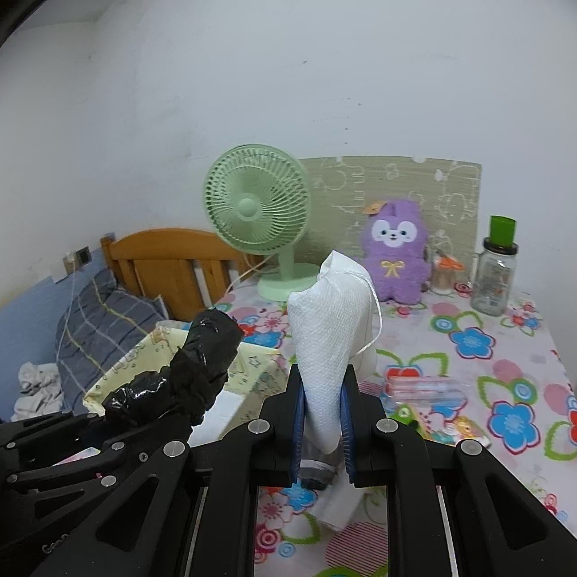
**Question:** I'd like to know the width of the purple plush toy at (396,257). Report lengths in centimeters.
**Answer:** 12 cm

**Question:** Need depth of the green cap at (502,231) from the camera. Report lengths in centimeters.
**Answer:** 39 cm

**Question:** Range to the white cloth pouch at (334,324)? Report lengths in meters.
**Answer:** 0.10 m

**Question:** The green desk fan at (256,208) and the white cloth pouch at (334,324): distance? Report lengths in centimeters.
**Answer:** 40 cm

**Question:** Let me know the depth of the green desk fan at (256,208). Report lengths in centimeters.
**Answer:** 44 cm

